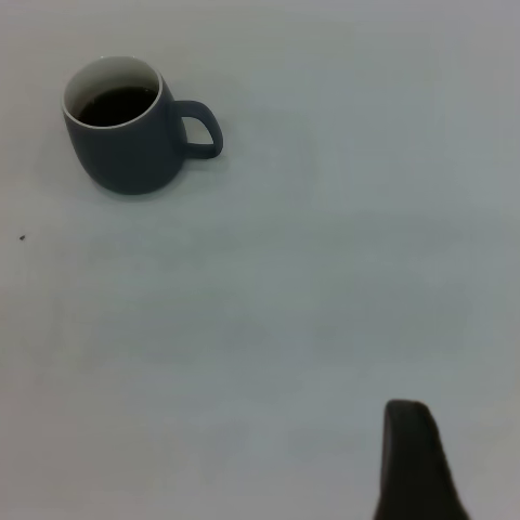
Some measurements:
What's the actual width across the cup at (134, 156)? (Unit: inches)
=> That'd be about 3.7 inches.
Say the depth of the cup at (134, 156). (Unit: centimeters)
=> The camera is 55.2 centimeters from the cup at (134, 156).
